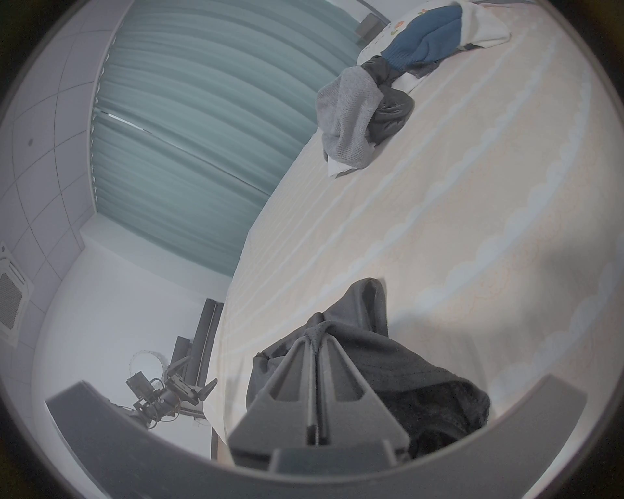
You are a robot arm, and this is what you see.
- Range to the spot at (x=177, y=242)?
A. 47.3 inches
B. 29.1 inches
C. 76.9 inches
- C
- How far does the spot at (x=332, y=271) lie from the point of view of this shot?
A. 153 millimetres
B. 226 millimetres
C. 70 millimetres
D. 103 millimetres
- B
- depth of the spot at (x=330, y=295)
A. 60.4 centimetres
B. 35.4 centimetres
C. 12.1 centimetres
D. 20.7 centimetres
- D
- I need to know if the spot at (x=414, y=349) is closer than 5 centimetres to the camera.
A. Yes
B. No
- B
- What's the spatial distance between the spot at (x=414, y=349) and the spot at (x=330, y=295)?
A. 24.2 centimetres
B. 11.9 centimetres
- B
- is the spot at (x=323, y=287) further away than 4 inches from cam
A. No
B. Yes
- B
